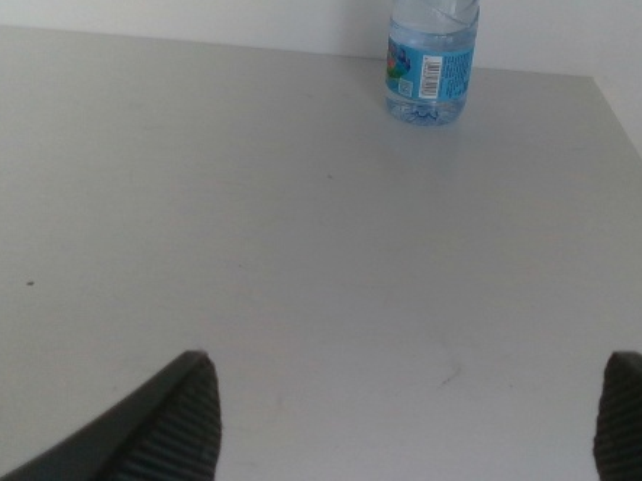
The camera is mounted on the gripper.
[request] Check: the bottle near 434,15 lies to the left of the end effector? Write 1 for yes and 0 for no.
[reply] 0
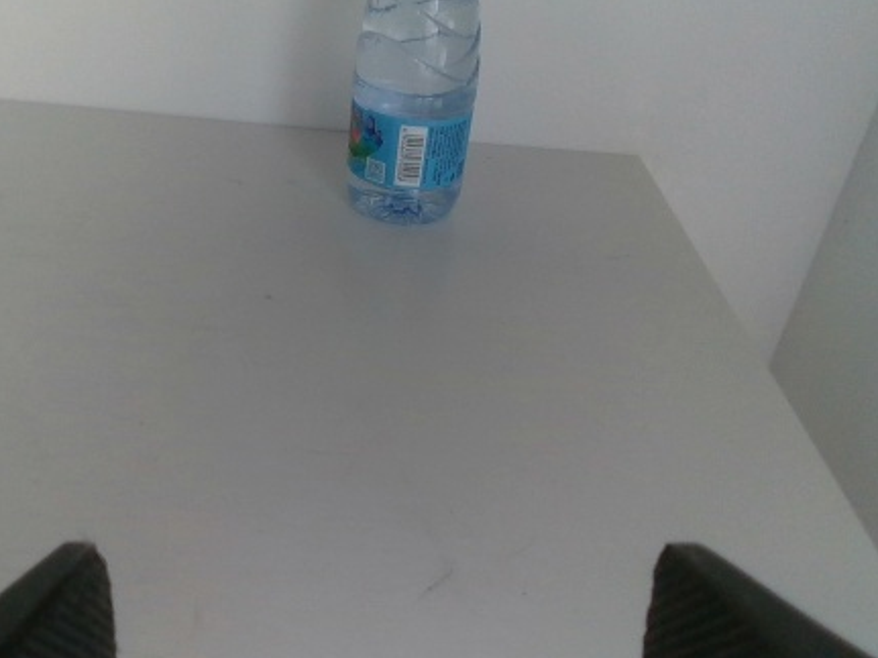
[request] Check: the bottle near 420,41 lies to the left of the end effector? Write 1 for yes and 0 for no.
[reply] 0
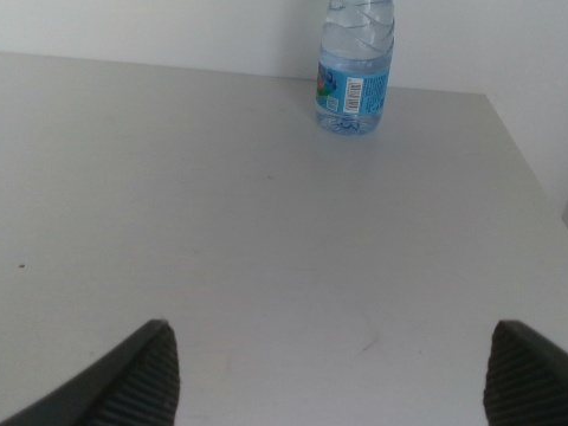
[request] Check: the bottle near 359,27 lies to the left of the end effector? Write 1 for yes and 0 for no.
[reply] 0
